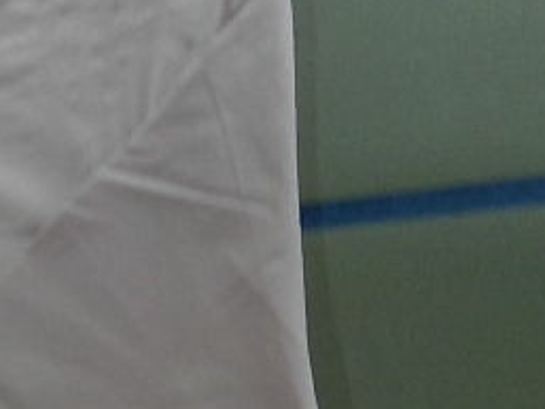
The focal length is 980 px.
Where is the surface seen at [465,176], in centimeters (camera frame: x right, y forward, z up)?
(6.6, 35.1, 1.0)

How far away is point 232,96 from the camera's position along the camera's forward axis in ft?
1.194

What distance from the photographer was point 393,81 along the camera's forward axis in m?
0.361

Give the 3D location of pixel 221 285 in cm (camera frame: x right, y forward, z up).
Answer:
(-1.8, 35.4, -2.9)

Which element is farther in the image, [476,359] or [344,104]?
[344,104]

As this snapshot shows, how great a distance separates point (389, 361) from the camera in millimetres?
343

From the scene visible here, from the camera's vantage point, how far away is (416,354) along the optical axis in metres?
0.342

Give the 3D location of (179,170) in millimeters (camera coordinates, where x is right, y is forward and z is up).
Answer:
(-35, 364, 13)

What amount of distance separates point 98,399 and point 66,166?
0.088 meters

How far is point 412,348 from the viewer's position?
13.49 inches

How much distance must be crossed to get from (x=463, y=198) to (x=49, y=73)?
0.163 metres

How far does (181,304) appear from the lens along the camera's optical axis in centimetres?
35.5

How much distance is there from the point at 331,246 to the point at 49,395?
11.4cm

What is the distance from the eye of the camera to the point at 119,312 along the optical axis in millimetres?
357

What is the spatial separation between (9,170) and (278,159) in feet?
0.345

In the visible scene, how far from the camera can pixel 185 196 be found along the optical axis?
362 mm

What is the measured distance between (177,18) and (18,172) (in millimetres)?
86

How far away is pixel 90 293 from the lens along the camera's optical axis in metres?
0.360

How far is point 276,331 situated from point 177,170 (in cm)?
6.9
